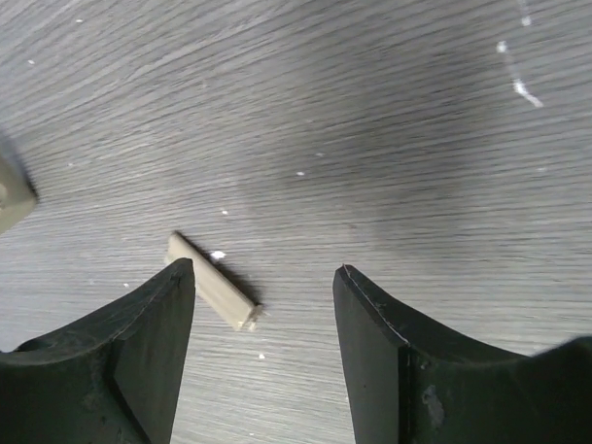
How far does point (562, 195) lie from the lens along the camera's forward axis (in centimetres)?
12.9

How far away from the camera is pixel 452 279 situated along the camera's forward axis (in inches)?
6.15

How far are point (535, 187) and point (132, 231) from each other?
187 millimetres

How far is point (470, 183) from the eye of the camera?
0.138 metres

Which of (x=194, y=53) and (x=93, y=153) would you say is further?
(x=93, y=153)

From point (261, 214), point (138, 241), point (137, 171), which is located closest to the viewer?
point (261, 214)

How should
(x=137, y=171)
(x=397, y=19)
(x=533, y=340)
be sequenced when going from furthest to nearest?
(x=137, y=171), (x=533, y=340), (x=397, y=19)

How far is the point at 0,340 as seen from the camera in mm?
396

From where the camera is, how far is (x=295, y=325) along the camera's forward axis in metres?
0.204

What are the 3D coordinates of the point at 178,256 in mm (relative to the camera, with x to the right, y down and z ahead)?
(-60, 18, 211)

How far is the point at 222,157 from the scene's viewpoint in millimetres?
176

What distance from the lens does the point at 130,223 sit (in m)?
0.222

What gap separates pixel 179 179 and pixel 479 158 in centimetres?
12.5

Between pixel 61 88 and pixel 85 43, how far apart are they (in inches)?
1.25

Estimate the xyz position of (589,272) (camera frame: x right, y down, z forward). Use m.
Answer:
(0.091, 0.016, 0.135)

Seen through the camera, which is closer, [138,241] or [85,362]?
[85,362]

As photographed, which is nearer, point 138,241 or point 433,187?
point 433,187

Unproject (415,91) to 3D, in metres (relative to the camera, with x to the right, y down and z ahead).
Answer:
(0.037, -0.040, 0.132)

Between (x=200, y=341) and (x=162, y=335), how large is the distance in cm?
14.7

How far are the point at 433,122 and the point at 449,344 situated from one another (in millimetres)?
78

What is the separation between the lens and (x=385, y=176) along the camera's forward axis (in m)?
0.149

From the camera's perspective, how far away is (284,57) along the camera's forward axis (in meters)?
0.145

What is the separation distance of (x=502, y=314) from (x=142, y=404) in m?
0.126
